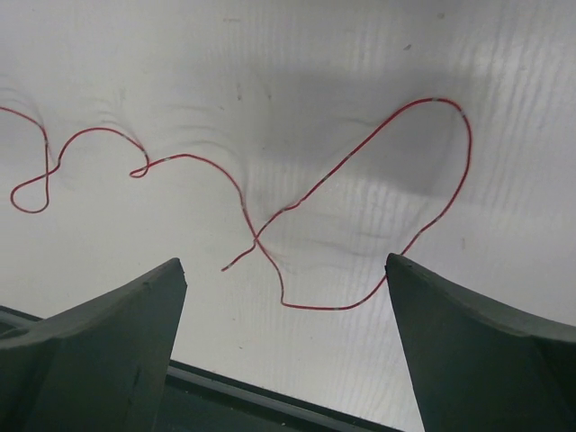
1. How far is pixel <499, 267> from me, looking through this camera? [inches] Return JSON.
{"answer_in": 7.5}
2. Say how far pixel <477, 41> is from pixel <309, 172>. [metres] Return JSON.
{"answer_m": 0.099}
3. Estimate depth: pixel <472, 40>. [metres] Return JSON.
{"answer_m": 0.151}
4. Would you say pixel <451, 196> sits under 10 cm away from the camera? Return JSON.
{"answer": false}
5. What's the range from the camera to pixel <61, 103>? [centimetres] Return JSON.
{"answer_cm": 22.6}
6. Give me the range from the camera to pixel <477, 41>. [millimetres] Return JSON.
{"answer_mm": 151}
